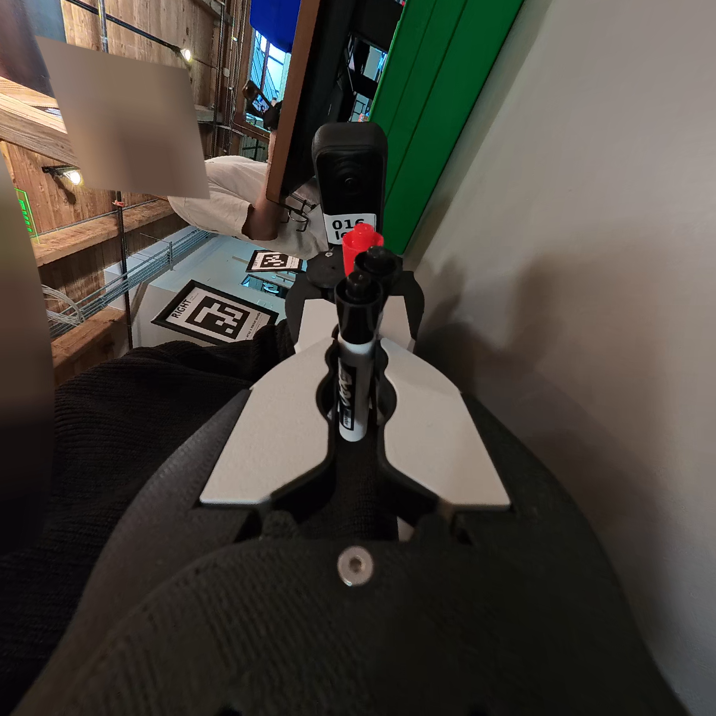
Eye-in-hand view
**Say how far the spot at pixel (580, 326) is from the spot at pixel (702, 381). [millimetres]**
Close to 45 mm.

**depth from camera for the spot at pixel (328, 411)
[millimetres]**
107 mm.

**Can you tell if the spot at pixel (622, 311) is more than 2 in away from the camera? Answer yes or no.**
Yes

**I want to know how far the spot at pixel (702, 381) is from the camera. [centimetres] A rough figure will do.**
I'd estimate 8 cm.

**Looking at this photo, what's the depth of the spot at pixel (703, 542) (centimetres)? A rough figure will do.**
Its depth is about 7 cm.

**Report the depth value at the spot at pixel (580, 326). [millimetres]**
The spot at pixel (580, 326) sits about 122 mm away.

